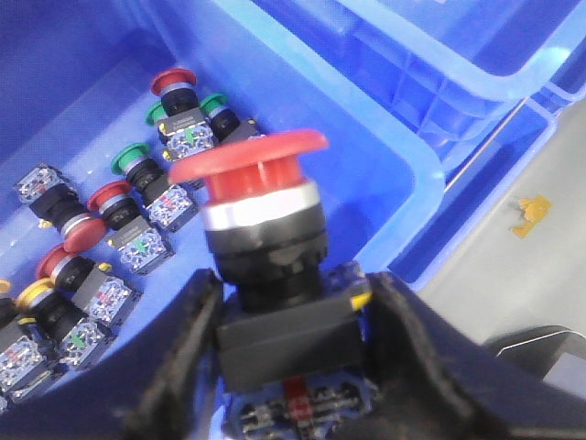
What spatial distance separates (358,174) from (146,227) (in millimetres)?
182

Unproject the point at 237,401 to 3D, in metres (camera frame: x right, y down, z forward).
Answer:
(-0.013, 0.045, 0.101)

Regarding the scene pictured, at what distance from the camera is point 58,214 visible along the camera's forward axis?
0.377 metres

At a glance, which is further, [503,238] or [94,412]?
[503,238]

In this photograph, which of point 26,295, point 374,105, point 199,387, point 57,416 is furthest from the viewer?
point 26,295

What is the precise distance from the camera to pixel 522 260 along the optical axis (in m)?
1.087

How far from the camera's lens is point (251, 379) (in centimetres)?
9.9

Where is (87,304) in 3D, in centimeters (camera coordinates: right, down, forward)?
(-16.3, 8.3, 35.7)

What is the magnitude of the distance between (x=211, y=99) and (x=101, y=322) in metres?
0.203

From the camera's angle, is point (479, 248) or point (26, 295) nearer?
point (26, 295)

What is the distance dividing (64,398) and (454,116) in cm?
27.3

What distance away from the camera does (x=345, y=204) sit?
15.10 inches

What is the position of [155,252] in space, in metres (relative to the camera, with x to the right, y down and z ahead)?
(-0.113, 0.043, 0.366)

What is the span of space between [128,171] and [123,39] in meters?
0.134

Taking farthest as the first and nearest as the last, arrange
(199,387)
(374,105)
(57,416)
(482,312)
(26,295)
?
(482,312), (26,295), (374,105), (199,387), (57,416)

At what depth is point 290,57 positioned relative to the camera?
0.257 metres

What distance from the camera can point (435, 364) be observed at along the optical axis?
74 millimetres

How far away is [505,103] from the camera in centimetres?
24.7

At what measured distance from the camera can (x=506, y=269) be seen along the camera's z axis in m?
1.085

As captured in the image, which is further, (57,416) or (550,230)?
(550,230)

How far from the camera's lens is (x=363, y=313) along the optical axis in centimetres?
11.2

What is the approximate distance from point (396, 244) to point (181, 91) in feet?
0.752

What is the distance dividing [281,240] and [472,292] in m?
1.091
